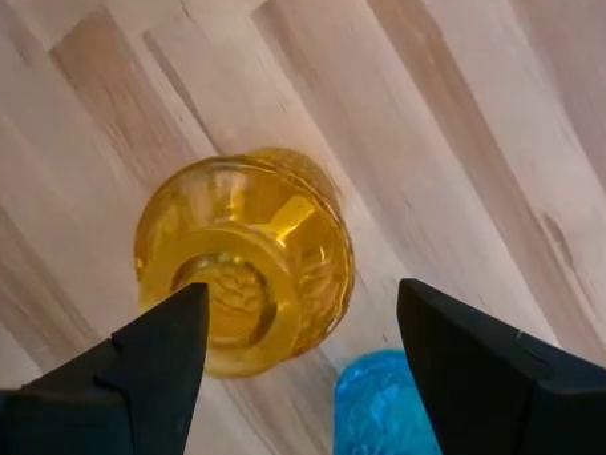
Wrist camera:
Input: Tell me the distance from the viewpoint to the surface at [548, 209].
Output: 0.197 metres
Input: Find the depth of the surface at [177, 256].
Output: 0.109 metres
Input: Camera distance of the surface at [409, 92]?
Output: 0.188 metres
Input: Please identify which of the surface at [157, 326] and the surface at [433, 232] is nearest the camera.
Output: The surface at [157, 326]
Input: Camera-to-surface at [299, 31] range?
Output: 0.184 metres
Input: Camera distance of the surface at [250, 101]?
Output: 0.194 metres
